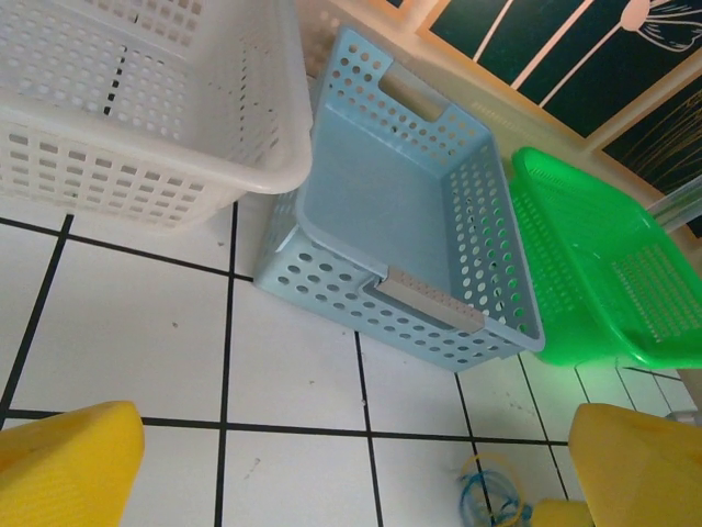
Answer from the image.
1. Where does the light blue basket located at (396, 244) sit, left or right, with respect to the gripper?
Right
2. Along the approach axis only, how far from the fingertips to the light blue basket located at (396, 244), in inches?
~12.2in
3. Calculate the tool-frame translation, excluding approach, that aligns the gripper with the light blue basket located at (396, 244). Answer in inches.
Right: 1.6in, then down: 3.7in
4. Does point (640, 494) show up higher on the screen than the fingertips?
No
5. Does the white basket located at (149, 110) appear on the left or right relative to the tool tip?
Left
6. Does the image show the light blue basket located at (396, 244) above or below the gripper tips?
Above
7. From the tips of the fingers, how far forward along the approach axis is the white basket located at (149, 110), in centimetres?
~27.3cm
